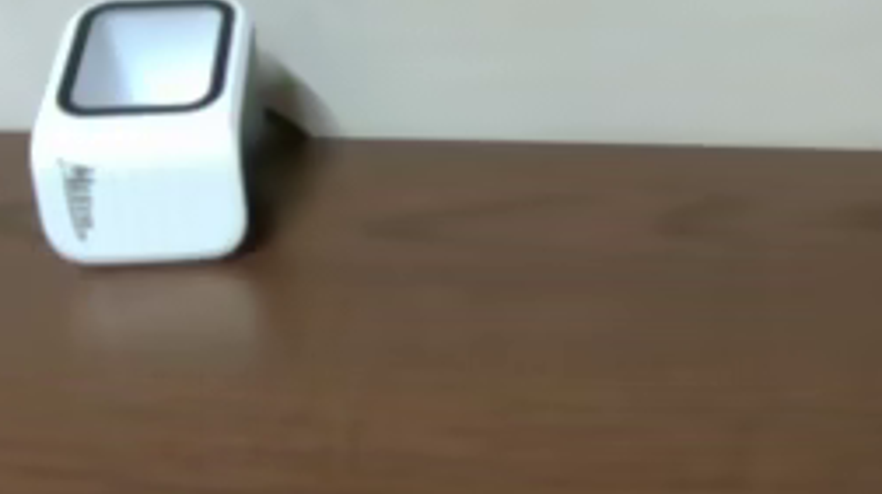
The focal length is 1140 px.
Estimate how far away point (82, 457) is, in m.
0.389
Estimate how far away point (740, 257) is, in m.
0.512
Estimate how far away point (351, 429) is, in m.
0.403
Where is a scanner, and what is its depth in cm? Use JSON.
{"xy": [145, 134], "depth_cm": 46.8}
